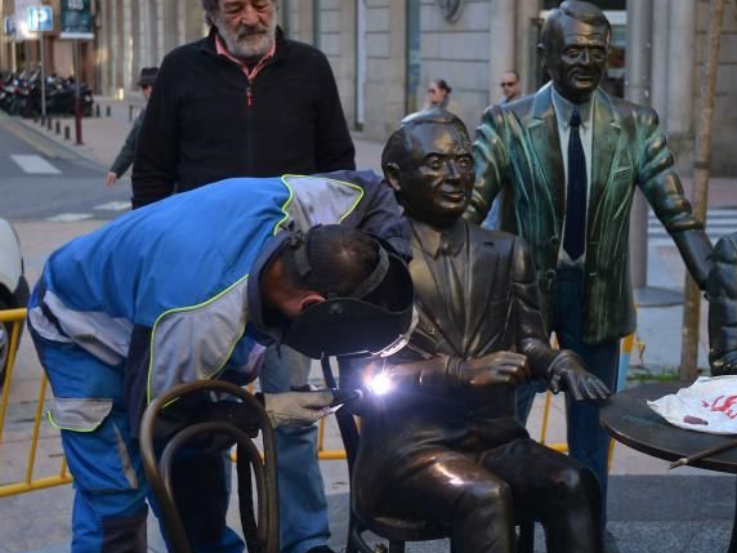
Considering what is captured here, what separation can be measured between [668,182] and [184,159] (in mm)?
1621

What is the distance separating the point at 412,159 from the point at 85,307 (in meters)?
1.00

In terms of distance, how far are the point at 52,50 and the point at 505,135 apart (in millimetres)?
69238

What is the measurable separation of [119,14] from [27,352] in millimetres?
44011

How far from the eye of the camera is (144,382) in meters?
3.06

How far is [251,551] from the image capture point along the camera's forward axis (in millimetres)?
3424

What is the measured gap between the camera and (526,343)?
387cm

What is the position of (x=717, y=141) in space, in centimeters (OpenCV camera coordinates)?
(536, -209, 2097)

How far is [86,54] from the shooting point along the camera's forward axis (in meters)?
60.1

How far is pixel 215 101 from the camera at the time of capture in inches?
181

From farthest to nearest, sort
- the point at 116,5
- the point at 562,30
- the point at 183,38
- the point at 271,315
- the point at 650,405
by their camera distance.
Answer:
1. the point at 116,5
2. the point at 183,38
3. the point at 562,30
4. the point at 650,405
5. the point at 271,315

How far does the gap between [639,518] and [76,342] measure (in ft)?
8.93

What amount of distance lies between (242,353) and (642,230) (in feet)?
23.4

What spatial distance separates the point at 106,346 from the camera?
11.1 feet

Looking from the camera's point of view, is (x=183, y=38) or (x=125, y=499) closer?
(x=125, y=499)

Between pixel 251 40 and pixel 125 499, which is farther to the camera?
pixel 251 40

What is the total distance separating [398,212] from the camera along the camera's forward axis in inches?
139

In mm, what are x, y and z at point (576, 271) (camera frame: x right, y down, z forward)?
(693, -18, 4565)

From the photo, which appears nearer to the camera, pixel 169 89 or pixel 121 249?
pixel 121 249

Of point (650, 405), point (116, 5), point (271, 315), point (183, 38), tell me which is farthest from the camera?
point (116, 5)

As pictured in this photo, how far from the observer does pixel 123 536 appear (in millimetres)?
3377

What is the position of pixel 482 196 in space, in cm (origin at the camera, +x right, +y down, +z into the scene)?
(37, -26, 452)

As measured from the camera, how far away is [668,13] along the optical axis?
19918mm
